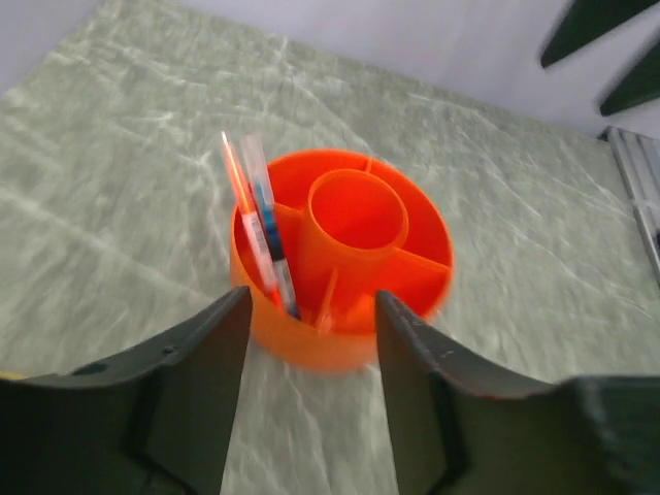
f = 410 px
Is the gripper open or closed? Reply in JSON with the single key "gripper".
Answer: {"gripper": "open"}
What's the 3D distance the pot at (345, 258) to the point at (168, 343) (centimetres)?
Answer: It's about 15.0 cm.
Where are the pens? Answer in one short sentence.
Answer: The pens are standing in the orange holder.
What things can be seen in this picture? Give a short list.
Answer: orange divided holder, two pens, marbled surface, dark gripper fingers
